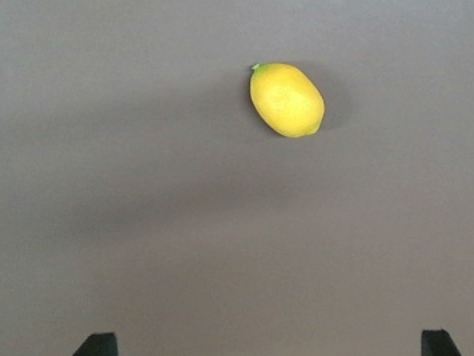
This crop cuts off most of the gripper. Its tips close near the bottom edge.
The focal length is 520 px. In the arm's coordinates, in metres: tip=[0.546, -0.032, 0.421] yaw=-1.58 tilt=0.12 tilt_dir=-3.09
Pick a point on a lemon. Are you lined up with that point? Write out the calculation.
Lemon: at (289, 103)
Going straight down, the gripper lands at: (288, 122)
Offset right in the picture ~ 0.002 m
Offset up in the picture ~ 0.021 m
Picture right, in the arm's axes = (cos(yaw), sin(yaw)) = (cos(-1.58), sin(-1.58)) = (-0.009, -1.000)
Picture up, in the arm's axes = (-sin(yaw), cos(yaw)) = (1.000, -0.009)
Move = offset right * picture right + offset up * picture up = 0.002 * (-0.009, -1.000) + 0.021 * (1.000, -0.009) = (0.021, -0.002) m
Target = tip + move = (0.546, -0.032) + (0.021, -0.002) = (0.567, -0.034) m
Length of the move = sqrt(0.021**2 + (-0.002)**2) = 0.021 m
Lined up (within 0.02 m)? 0.021 >= 0.02, so no
